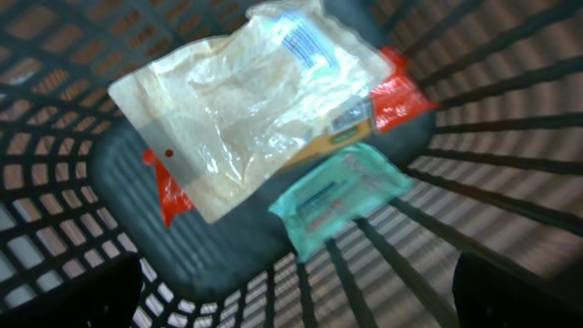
Query: Is the package at (x=231, y=101) still farther away than 10 centimetres along the line the tool tip is pointing?
Result: Yes.
Query: Guess how far the teal packet at (x=357, y=181) is from the lens. A rough figure will do. Spell it out.
Result: Thirty centimetres.
Query: Gripper pointing at the package at (x=231, y=101) with under 3.1 centimetres of offset from its axis?
Result: No.
